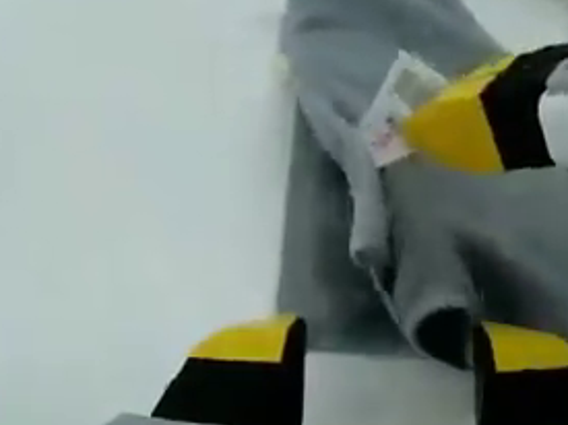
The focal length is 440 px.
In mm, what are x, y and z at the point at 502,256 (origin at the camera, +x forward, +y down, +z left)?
(184, 23, -99)

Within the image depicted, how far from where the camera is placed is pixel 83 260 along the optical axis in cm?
18.9

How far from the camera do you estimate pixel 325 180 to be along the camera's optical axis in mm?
220

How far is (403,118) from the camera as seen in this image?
0.479 feet

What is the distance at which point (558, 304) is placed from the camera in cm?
17.0

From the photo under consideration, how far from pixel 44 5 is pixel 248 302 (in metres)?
0.353

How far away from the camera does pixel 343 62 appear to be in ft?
0.877

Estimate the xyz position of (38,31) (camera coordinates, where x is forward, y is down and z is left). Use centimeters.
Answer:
(31.1, -13.8, 22.0)

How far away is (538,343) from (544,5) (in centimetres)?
51.9

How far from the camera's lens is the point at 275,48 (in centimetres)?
30.7

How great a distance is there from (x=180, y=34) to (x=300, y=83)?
0.125m

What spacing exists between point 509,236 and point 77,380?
8.07 inches

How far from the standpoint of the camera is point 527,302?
0.569 ft

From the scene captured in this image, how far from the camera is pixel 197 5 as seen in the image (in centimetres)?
34.7

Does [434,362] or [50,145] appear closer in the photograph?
[434,362]

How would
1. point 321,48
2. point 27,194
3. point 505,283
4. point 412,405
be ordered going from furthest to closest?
point 321,48 → point 27,194 → point 505,283 → point 412,405

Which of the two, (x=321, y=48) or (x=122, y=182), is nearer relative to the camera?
(x=122, y=182)

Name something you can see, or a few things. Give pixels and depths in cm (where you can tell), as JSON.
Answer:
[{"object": "white table", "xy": [15, 180], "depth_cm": 21.4}, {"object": "small white label", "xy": [387, 100]}, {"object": "grey towel", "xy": [418, 205]}]
